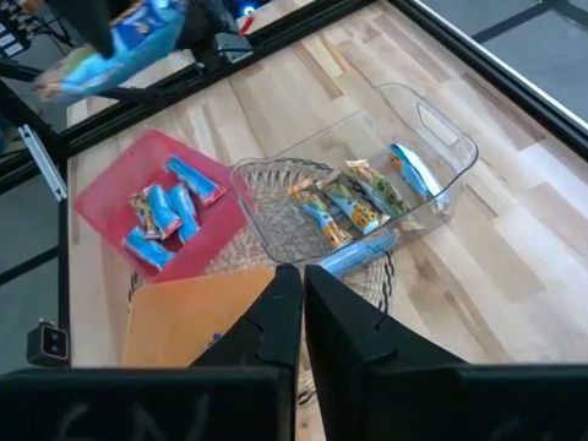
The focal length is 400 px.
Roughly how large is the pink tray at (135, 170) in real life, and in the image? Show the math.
Real span ≈ 20.0 cm
Edges: (120, 252), (214, 161)
Apparent span = √((214 - 120)² + (252 - 161)²) = 131 px
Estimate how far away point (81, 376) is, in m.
0.034
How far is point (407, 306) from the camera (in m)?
0.456
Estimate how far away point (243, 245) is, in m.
0.565
